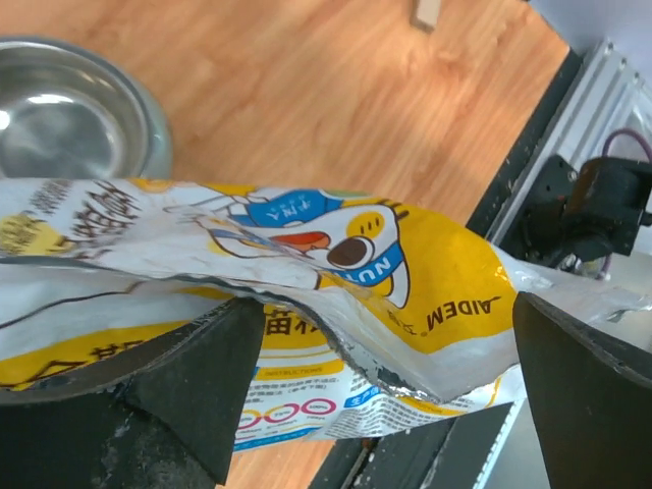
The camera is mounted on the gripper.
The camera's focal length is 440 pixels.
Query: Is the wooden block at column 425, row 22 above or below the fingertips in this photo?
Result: above
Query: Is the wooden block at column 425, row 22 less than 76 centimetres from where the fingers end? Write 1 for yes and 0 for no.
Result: 1
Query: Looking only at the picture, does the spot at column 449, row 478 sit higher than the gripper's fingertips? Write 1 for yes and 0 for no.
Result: 0
